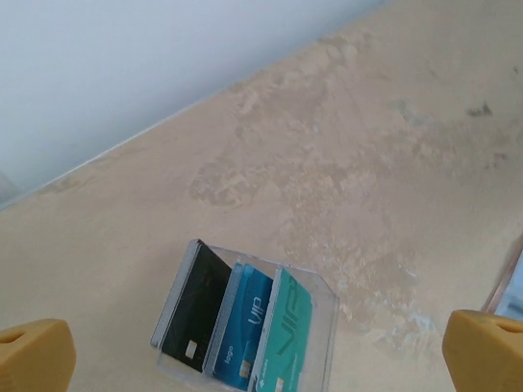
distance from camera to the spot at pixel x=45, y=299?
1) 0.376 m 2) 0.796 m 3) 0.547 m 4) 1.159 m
1
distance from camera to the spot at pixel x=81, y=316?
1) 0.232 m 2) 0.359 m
2
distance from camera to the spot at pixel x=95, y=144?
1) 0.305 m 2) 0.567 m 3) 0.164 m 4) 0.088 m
2
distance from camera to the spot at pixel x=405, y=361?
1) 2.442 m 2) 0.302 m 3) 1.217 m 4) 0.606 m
2
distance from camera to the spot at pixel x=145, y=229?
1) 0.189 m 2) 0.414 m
2
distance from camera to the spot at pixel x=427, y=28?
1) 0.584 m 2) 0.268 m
1
